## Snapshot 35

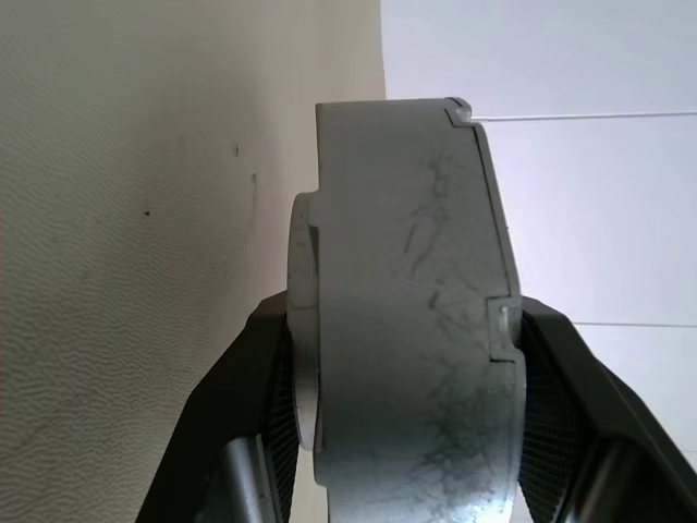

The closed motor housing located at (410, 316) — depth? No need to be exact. 7 cm
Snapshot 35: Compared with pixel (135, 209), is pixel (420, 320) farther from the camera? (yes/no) No
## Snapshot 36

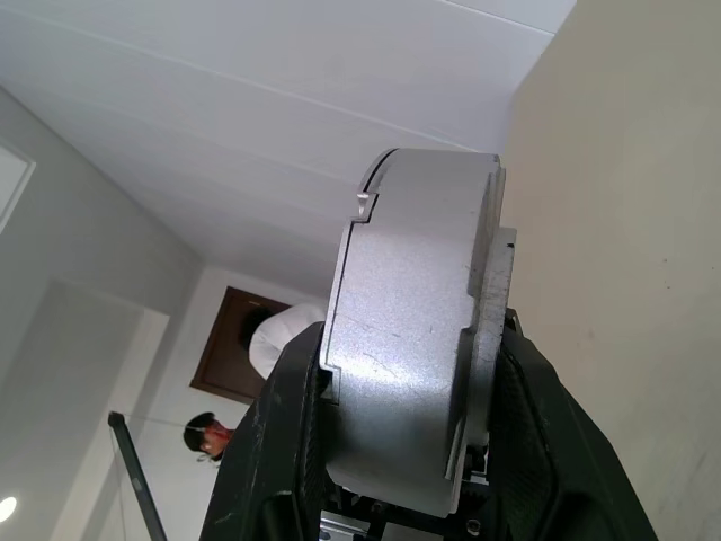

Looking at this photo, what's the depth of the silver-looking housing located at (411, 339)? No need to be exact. 8 cm
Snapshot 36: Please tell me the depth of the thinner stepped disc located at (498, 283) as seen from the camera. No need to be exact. 8 cm
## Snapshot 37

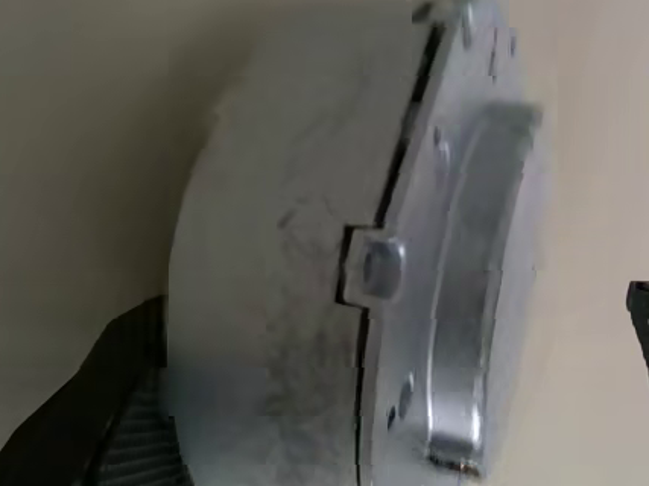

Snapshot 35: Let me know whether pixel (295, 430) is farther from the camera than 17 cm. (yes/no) No
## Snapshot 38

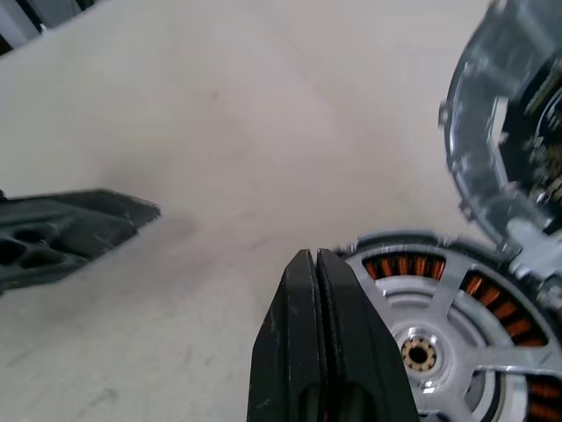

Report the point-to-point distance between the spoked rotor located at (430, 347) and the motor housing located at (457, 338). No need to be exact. 1 cm
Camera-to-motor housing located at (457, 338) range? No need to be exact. 11 cm
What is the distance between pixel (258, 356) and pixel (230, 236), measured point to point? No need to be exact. 12 cm
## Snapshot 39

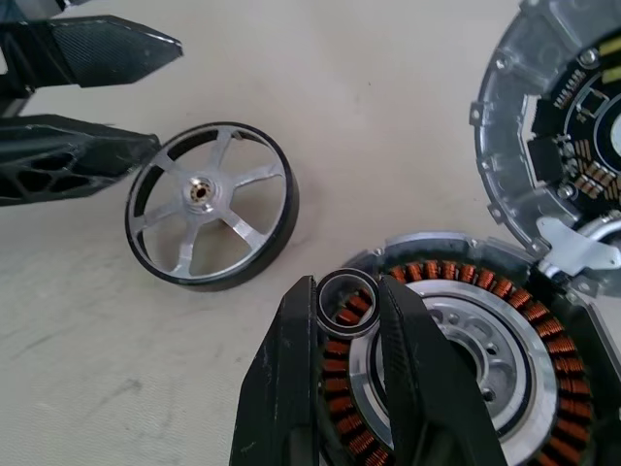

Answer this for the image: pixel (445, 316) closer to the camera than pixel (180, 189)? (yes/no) Yes
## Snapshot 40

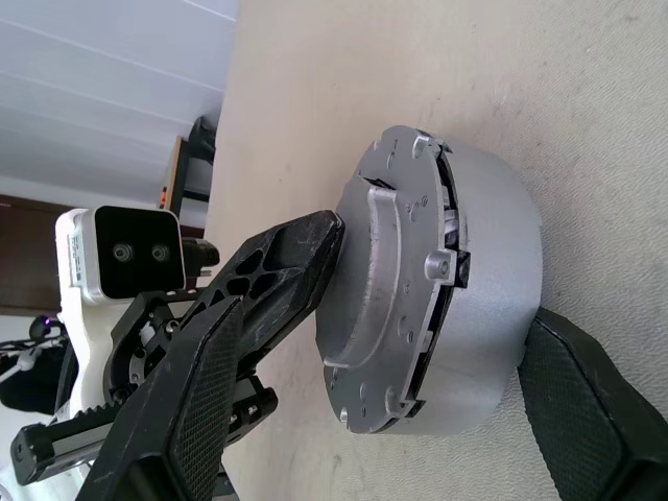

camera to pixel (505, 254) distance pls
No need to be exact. 9 cm
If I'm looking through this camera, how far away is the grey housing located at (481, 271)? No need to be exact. 8 cm
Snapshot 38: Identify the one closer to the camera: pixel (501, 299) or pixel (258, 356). Pixel (258, 356)
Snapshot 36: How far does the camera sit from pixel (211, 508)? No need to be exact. 6 cm
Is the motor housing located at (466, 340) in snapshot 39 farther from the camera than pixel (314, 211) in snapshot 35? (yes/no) Yes
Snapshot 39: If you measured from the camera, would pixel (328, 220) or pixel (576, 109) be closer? Pixel (576, 109)
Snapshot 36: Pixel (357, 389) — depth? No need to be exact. 8 cm
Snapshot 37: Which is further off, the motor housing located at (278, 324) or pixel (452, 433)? Pixel (452, 433)
